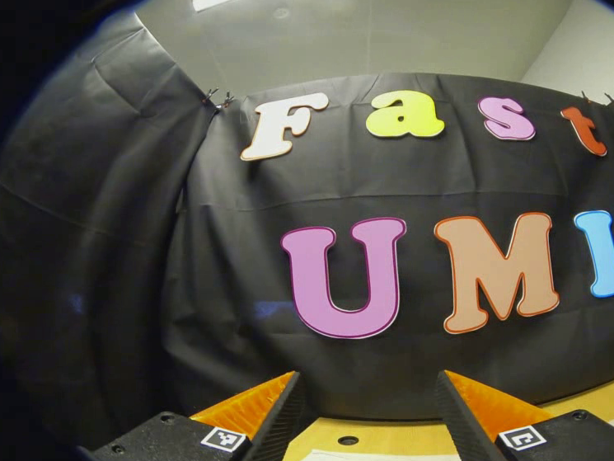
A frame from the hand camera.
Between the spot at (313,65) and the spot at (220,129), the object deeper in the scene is the spot at (313,65).
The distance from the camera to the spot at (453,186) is 58.1 centimeters.
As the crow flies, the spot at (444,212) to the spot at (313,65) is 185.1 centimeters.
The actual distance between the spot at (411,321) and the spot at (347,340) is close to 15.7 centimeters.
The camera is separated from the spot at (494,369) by 42.8 centimeters.
